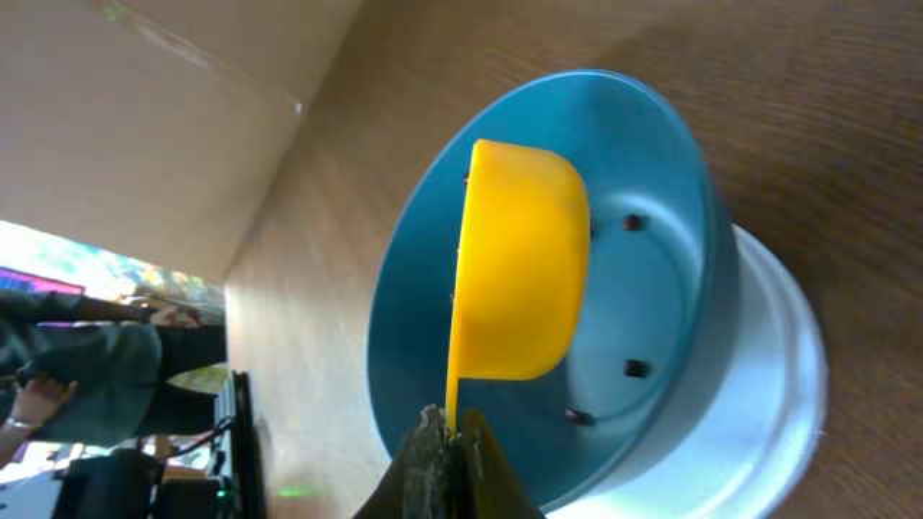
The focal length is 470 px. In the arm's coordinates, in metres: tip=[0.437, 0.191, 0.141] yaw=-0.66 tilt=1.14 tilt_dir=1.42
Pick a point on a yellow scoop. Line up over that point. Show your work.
Yellow scoop: at (524, 247)
Going straight down, the gripper lands at: (690, 463)
Gap right in the picture ~ 0.017 m, after correcting for the viewing angle (in raw pixels, the point is left of the landing spot)
Gap up in the picture ~ 0.036 m
Picture right, in the arm's axes = (cos(yaw), sin(yaw)) = (cos(-0.66), sin(-0.66)) = (0.790, -0.613)
Picture up, in the arm's axes = (-sin(yaw), cos(yaw)) = (0.613, 0.790)
Move = gap right * picture right + gap up * picture up = 0.017 * (0.790, -0.613) + 0.036 * (0.613, 0.790) = (0.035, 0.018) m
Goal = tip + move = (0.437, 0.191) + (0.035, 0.018) = (0.472, 0.209) m
Distance to move = sqrt(0.035**2 + 0.018**2) = 0.039 m
Lined up already (within 0.02 m)? 0.039 >= 0.02, so no
